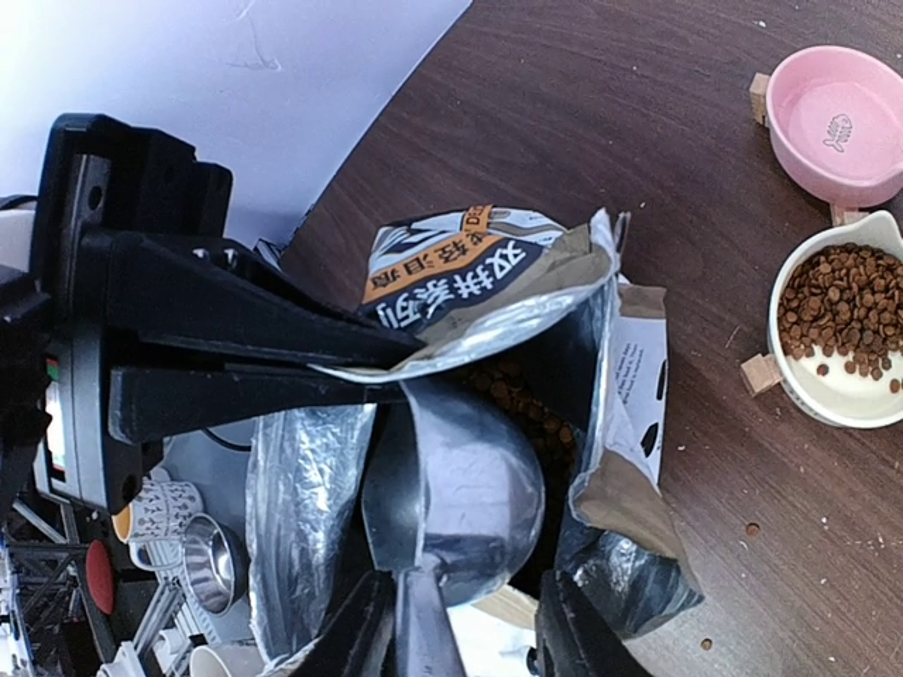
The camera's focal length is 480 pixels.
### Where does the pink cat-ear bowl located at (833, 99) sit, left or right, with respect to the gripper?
right

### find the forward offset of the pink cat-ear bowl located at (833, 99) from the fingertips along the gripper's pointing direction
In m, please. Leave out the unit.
0.253

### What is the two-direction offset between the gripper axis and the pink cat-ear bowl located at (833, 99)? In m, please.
0.291 right and 0.151 up

